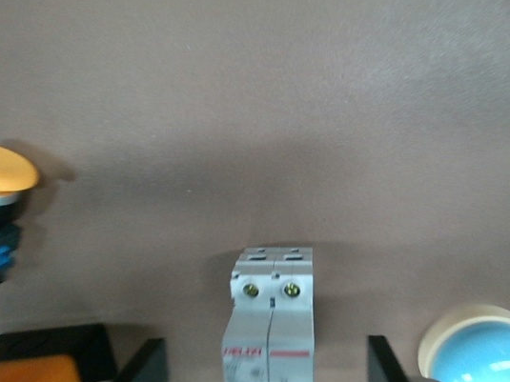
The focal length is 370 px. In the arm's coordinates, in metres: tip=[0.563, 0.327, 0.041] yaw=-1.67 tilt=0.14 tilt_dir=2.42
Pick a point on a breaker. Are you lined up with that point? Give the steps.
Breaker: at (270, 350)
Going straight down, the gripper lands at: (266, 346)
Offset right in the picture ~ 0.004 m
Offset up in the picture ~ 0.012 m
Picture right, in the arm's axes = (cos(yaw), sin(yaw)) = (cos(-1.67), sin(-1.67)) = (-0.099, -0.995)
Picture up, in the arm's axes = (-sin(yaw), cos(yaw)) = (0.995, -0.099)
Move = offset right * picture right + offset up * picture up = 0.004 * (-0.099, -0.995) + 0.012 * (0.995, -0.099) = (0.012, -0.005) m
New position = tip + move = (0.563, 0.327) + (0.012, -0.005) = (0.575, 0.322) m
Distance to move = sqrt(0.012**2 + (-0.005)**2) = 0.013 m
Lined up (within 0.02 m)? 0.013 < 0.02, so yes
